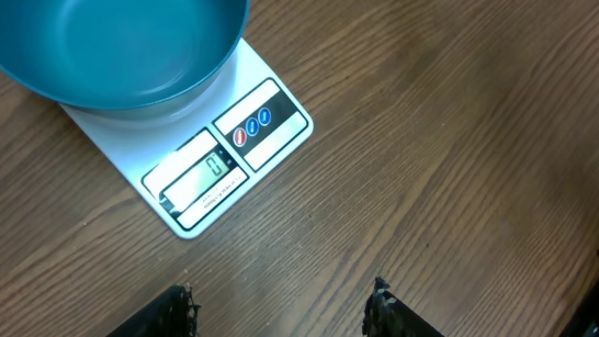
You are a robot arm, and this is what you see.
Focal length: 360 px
1. Estimate the true distance between the display at x=205, y=170 and the spot at x=264, y=102.
The distance separating the display at x=205, y=170 and the spot at x=264, y=102 is roughly 78 mm.
2. Roughly how far is the spot at x=353, y=159 from the spot at x=159, y=170 in the actual scene?
The real-world distance between the spot at x=353, y=159 and the spot at x=159, y=170 is approximately 173 mm.
